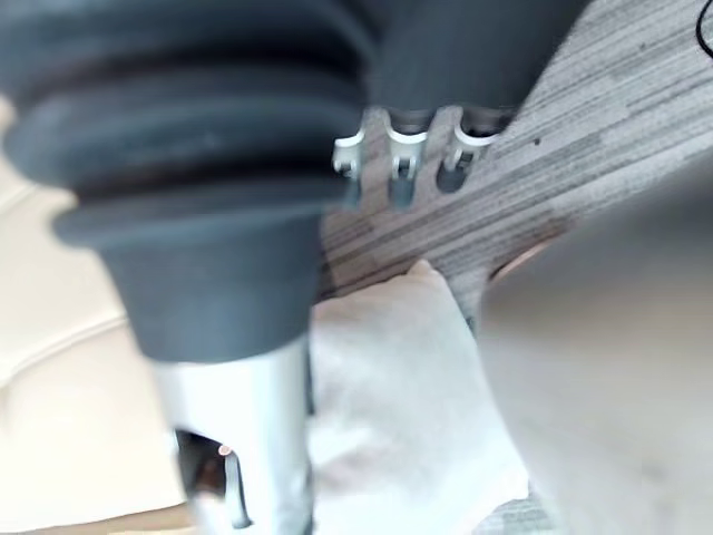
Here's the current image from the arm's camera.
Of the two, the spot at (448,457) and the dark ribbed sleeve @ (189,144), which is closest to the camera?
dark ribbed sleeve @ (189,144)

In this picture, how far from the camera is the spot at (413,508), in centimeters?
31.7

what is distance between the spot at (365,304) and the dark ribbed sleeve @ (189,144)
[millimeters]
360

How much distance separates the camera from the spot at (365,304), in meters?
0.403

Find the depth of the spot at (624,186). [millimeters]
445

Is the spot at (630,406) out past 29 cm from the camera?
nope

